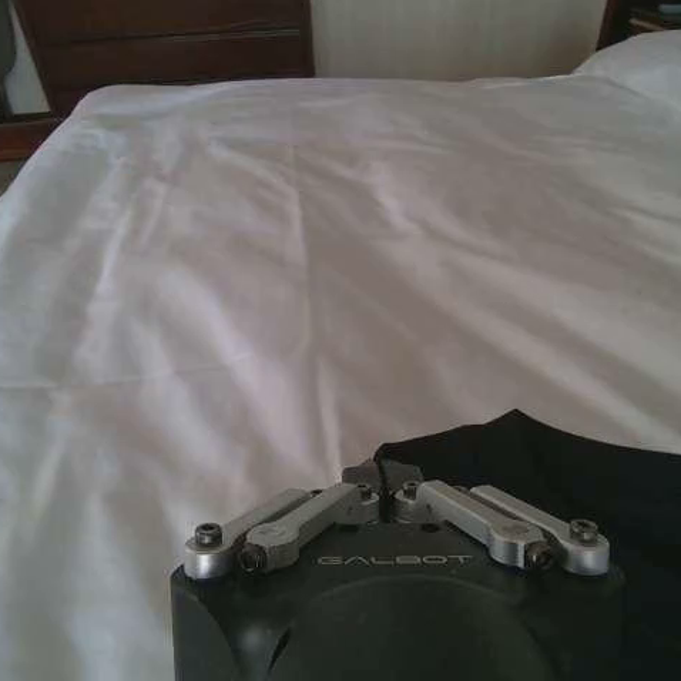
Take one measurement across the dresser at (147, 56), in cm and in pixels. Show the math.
True size ≈ 112.4 cm
Opposite edges: (34, 56), (312, 56)
Size in the image = 312 - 34 = 278 px
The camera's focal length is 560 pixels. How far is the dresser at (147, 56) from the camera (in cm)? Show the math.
Depth = focal length * true size / size in the image = 560 * 112.4 / 278 = 226.4 cm
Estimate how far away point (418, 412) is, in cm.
40.9
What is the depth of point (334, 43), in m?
2.794
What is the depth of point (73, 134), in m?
0.909
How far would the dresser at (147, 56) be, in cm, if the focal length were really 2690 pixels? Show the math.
Depth = focal length * true size / size in the image = 2690 * 112.4 / 278 = 1087.6 cm
